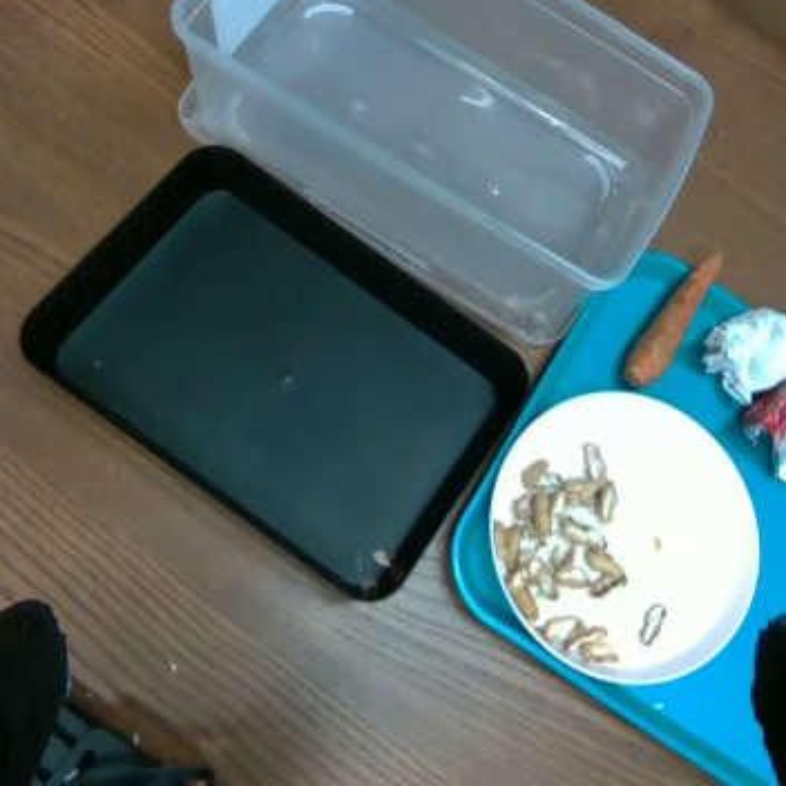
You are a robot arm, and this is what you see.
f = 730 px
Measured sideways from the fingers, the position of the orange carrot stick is 161 mm right.
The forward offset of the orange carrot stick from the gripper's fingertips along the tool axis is 386 mm.
